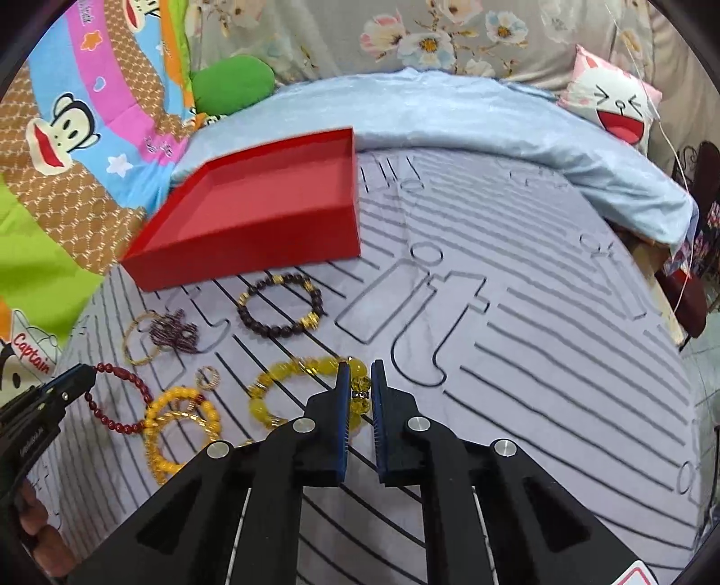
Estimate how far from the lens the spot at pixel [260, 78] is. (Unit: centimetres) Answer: 75.9 cm
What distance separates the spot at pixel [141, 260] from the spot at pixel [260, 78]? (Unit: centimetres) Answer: 100.7 cm
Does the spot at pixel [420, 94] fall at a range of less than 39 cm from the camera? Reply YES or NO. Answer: NO
